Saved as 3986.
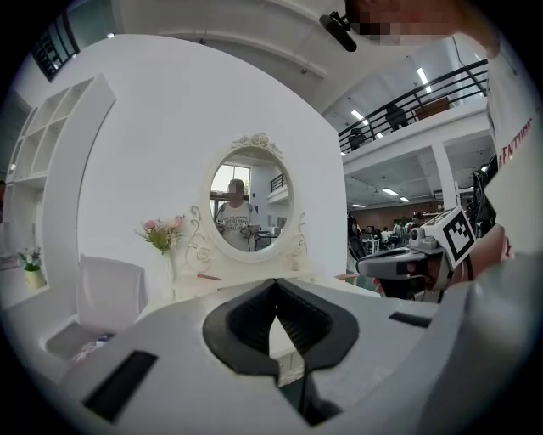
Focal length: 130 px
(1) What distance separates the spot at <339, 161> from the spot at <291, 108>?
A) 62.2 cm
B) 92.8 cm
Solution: A
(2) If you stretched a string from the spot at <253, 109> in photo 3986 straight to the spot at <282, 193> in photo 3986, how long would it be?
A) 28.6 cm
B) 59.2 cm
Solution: B
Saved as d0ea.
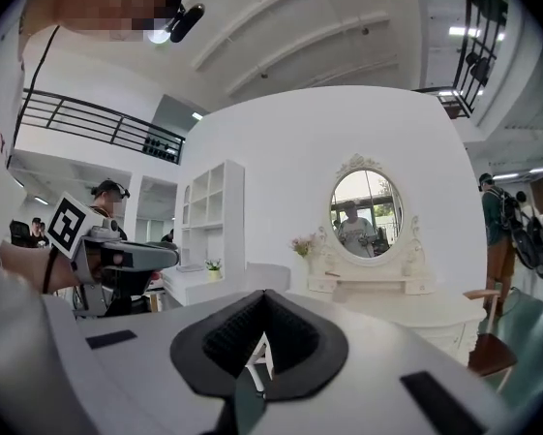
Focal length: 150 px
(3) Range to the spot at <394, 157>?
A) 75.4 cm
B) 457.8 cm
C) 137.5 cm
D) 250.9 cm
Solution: A
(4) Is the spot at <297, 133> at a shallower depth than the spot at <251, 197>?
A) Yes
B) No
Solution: A
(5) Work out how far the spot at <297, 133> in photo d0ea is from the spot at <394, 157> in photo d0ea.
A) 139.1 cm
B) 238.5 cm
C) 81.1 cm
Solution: C
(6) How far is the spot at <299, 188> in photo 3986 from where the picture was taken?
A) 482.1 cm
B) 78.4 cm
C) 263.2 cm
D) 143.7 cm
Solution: B
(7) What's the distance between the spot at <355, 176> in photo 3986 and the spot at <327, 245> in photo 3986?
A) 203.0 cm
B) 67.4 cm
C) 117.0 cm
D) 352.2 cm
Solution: D
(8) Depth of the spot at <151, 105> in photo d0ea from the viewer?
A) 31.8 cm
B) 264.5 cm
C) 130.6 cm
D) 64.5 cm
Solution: B
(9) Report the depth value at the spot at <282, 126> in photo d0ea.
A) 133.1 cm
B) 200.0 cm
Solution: A
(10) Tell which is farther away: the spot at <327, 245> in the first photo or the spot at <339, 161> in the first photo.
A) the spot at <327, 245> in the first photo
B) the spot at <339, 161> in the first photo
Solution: B
